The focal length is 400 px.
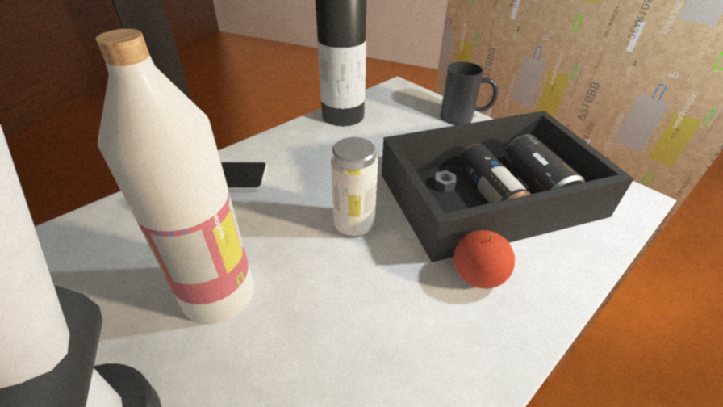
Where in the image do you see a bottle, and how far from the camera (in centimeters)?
[173, 182], 32.6 centimeters

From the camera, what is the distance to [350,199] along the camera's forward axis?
1.692 feet

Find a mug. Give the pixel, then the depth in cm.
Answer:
[464,93], 75.1 cm

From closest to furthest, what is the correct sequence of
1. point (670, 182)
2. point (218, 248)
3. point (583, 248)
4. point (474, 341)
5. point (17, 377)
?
point (17, 377) < point (218, 248) < point (474, 341) < point (583, 248) < point (670, 182)

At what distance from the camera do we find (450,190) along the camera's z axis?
64.1 cm

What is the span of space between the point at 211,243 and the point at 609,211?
1.820ft

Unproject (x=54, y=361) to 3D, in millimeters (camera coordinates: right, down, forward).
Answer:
(-204, 105, 264)

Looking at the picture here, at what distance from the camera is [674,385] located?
1323 mm

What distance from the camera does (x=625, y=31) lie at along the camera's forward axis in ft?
2.399

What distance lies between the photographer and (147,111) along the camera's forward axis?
30.0 cm

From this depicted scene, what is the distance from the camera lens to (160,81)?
307mm

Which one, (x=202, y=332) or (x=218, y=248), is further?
(x=202, y=332)

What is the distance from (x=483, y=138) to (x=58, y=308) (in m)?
0.608

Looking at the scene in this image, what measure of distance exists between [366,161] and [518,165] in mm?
281

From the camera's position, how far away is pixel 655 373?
1353 millimetres

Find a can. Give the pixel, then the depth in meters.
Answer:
(489, 174), 0.597 meters

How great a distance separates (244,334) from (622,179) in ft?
1.765

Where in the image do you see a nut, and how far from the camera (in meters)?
(445, 181), 0.632 meters

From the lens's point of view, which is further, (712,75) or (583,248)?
(712,75)

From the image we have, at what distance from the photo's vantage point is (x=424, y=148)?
649mm

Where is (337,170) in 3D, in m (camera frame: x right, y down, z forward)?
(-0.030, -0.041, 0.495)
